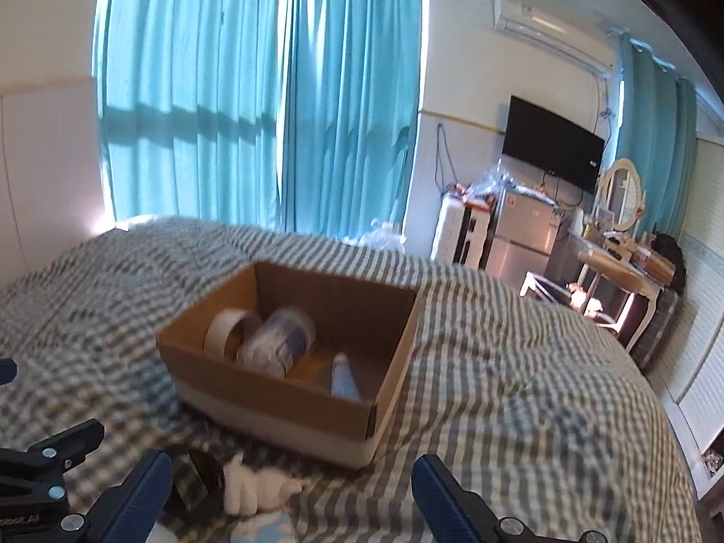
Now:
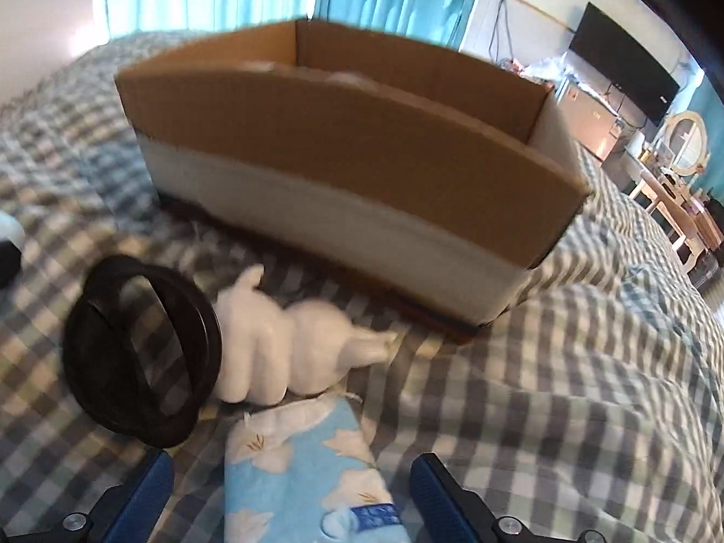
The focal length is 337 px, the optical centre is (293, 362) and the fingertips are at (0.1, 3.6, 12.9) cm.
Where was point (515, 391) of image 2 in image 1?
[371, 498]
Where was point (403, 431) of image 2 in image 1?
[320, 525]
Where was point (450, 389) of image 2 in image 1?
[339, 501]
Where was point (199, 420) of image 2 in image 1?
[217, 526]
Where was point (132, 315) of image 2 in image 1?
[181, 477]
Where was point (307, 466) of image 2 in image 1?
[264, 538]
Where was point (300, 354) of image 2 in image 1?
[261, 492]
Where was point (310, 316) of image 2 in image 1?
[265, 475]
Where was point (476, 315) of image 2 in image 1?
[356, 463]
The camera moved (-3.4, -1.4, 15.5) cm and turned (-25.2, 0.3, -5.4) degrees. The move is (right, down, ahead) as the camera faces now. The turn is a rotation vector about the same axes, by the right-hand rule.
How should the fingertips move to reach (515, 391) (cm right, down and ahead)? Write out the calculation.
Match in image 1: (371, 498)
Lens distortion: too large to triangulate
Depth ≈ 11.2 cm
Right of the camera ≈ 8.8 cm
Down from the camera ≈ 1.1 cm
Offset = (right, down, depth) - fingertips = (8.8, 1.1, 11.2) - (0.1, 3.6, 12.9) = (8.7, -2.5, -1.7) cm
Between the fingers? no
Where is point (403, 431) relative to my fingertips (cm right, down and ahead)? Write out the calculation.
Match in image 1: (320, 525)
Lens distortion: large, but it has little effect on this depth
With the camera's turn undone = (320, 525) rotated by (25.2, -0.3, 5.4) degrees = (308, 367)
Parallax in x = 308 - 403 = -95 px
Pixels from centre = 308 - 293 = 15 px
Depth = (focal length * move right - pixels from centre * move ahead) / parallax = (337 * (-3.4) - 15 * 15.5) / (-95) = (-1145.8 - 232.5) / (-95) = -1378.3 / (-95) = 14.5 cm
Right of the camera ≈ 5.0 cm
Down from the camera ≈ 3.1 cm
Offset = (right, down, depth) - fingertips = (5.0, 3.1, 14.5) - (0.1, 3.6, 12.9) = (4.9, -0.5, 1.6) cm
Between the fingers? no
